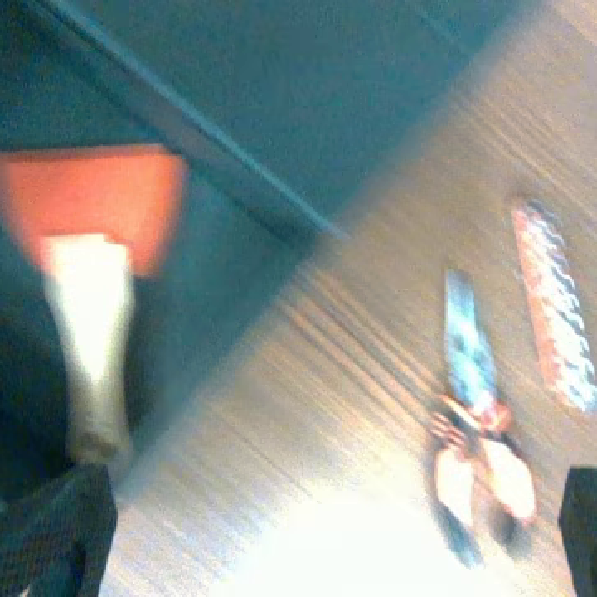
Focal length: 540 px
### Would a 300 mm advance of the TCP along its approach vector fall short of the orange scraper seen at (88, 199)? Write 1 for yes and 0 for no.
0

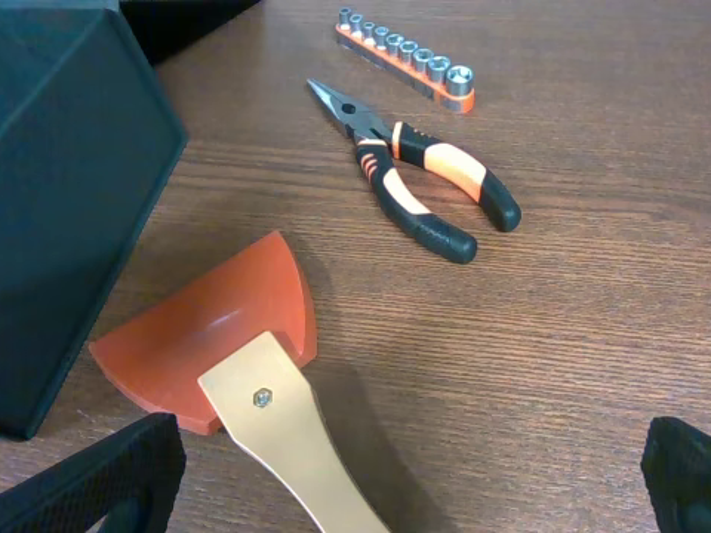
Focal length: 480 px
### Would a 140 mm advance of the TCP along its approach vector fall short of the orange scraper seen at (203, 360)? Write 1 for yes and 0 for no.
0

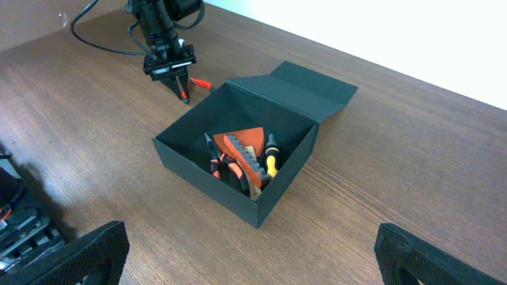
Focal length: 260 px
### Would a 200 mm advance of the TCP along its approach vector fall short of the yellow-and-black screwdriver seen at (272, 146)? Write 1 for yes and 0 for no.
1

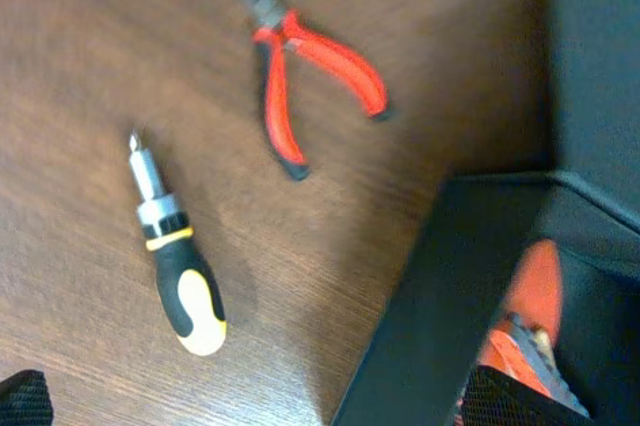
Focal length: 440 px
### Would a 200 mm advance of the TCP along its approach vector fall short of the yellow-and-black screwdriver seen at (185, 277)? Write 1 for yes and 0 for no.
0

